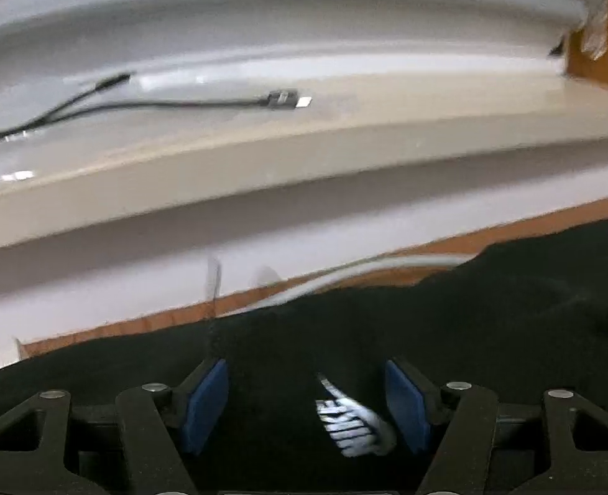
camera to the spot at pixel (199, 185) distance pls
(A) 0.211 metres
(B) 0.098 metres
A
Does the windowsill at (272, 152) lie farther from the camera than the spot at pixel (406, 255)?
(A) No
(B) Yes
A
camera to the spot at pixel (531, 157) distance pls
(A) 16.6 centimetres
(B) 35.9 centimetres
B
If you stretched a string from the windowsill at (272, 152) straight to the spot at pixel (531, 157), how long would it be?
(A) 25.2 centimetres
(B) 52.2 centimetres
A
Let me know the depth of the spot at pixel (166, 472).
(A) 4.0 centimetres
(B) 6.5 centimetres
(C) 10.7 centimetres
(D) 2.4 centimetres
B
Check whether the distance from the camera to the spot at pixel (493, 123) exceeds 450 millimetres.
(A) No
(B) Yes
A
